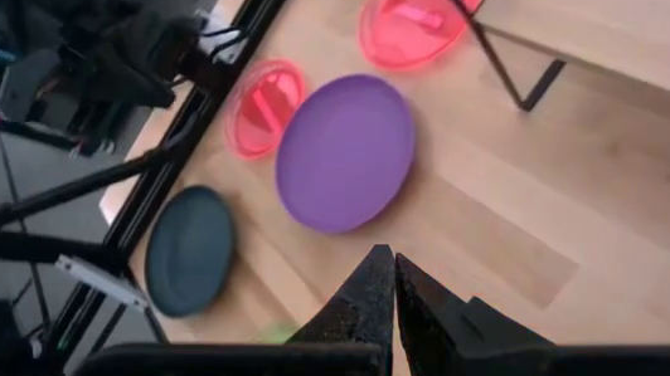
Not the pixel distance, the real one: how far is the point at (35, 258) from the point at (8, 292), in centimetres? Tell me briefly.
325.4cm

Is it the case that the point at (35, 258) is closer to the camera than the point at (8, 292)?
yes

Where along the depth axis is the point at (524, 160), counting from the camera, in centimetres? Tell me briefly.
Looks like 38.1cm.

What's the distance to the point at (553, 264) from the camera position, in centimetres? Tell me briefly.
Close to 34.4cm.

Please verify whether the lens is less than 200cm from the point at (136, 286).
yes

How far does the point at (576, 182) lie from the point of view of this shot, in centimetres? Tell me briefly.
35.1cm from the camera.

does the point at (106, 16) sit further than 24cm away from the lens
yes

